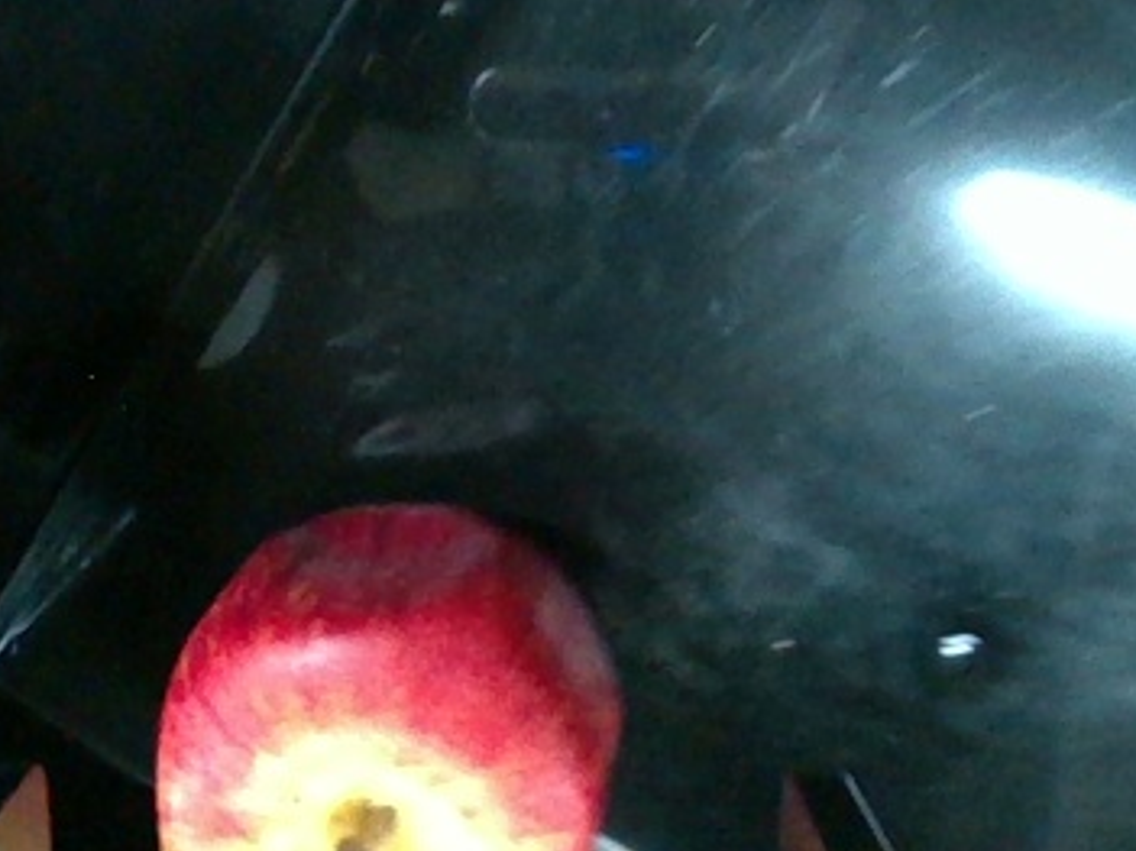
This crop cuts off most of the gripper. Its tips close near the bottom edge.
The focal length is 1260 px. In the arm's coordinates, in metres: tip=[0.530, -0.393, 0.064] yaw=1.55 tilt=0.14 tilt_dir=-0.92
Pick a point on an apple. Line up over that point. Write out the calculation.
Apple: pixel (386, 752)
Going straight down, the gripper lands at: (423, 815)
Error right in the picture ≈ -0.005 m
Error up in the picture ≈ 0.010 m
Picture right, in the arm's axes = (cos(yaw), sin(yaw)) = (cos(1.55), sin(1.55)) = (0.021, 1.000)
Picture up, in the arm's axes = (-sin(yaw), cos(yaw)) = (-1.000, 0.021)
Move = error right · picture right + error up · picture up = -0.005 · (0.021, 1.000) + 0.010 · (-1.000, 0.021) = (-0.010, -0.005) m
New position = tip + move = (0.530, -0.393) + (-0.010, -0.005) = (0.520, -0.398) m
Distance to move = √((-0.010)² + (-0.005)²) = 0.011 m
Lined up before the move (within 0.02 m)? 0.011 < 0.02, so yes
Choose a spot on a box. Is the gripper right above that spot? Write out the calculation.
Box: pixel (904, 231)
Going straight down, the gripper lands at: (423, 815)
Error right in the picture ≈ 0.073 m
Error up in the picture ≈ 0.076 m
Picture right, in the arm's axes = (cos(yaw), sin(yaw)) = (cos(1.55), sin(1.55)) = (0.021, 1.000)
Picture up, in the arm's axes = (-sin(yaw), cos(yaw)) = (-1.000, 0.021)
Move = error right · picture right + error up · picture up = 0.073 · (0.021, 1.000) + 0.076 · (-1.000, 0.021) = (-0.074, 0.075) m
New position = tip + move = (0.530, -0.393) + (-0.074, 0.075) = (0.456, -0.318) m
Distance to move = √((-0.074)² + 0.075²) = 0.105 m
Lined up (within 0.02 m)? 0.105 ≥ 0.02, so no
